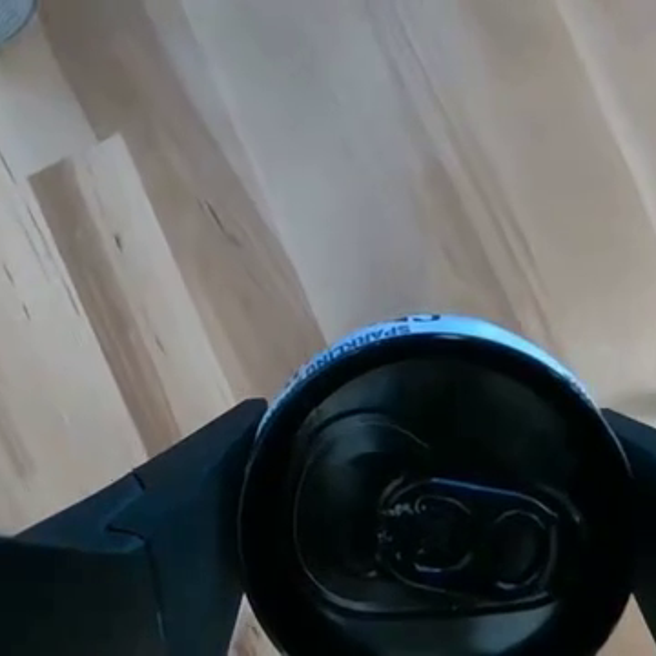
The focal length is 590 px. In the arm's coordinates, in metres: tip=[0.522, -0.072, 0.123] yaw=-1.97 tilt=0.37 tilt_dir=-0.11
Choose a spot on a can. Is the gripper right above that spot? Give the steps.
Can: pixel (434, 483)
Going straight down, the gripper lands at: (443, 428)
Error right in the picture ≈ -0.001 m
Error up in the picture ≈ -0.002 m
Picture right, in the arm's axes = (cos(yaw), sin(yaw)) = (cos(-1.97), sin(-1.97)) = (-0.389, -0.921)
Picture up, in the arm's axes = (-sin(yaw), cos(yaw)) = (0.921, -0.389)
Move = error right × picture right + error up × picture up = -0.001 × (-0.389, -0.921) + (-0.002) × (0.921, -0.389) = (-0.001, 0.002) m
Goal = tip + move = (0.522, -0.072) + (-0.001, 0.002) = (0.521, -0.070) m
Length of the move = √((-0.001)² + 0.002²) = 0.002 m
Lined up (within 0.02 m)? 0.002 < 0.02, so yes
